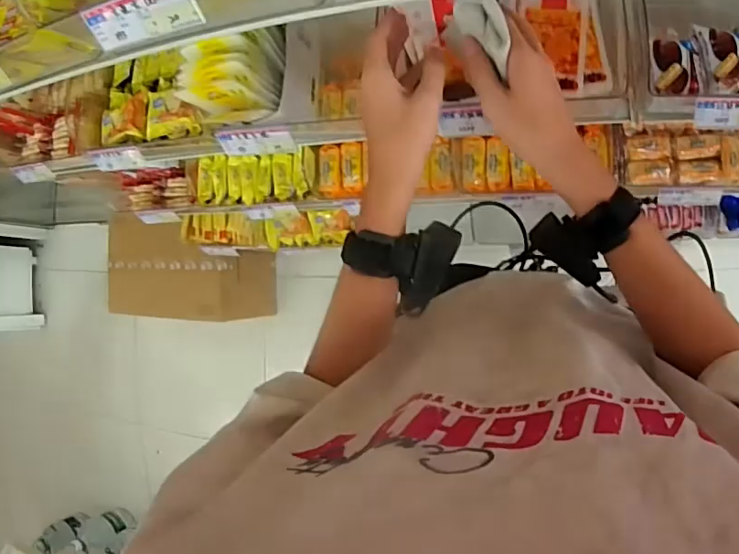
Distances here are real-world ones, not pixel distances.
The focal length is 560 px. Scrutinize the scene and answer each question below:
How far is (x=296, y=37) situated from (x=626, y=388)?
1.728ft

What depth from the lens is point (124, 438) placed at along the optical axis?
2323 millimetres

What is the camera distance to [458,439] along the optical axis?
0.307m

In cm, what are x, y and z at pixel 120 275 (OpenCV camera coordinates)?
(-76.4, 0.9, 160.9)

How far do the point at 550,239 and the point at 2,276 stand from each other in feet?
7.864

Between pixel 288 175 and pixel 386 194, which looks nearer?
pixel 386 194

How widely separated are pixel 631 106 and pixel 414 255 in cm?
34.2

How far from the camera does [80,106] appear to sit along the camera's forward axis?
0.749 metres

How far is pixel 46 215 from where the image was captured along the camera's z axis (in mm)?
2142

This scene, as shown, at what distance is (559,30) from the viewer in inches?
22.72

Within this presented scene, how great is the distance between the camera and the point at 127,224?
165.6 cm

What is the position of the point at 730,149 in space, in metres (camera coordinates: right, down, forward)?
(0.542, -0.183, 0.706)

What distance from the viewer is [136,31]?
1.201 feet

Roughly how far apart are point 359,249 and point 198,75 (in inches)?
11.45

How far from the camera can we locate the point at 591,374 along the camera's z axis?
0.344 meters

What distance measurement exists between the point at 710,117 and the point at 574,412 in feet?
1.225

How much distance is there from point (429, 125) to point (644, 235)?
0.195m

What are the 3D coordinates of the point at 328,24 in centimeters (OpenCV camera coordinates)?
(-6.1, -34.0, 70.7)

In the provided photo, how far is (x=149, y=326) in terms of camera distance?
2030 mm
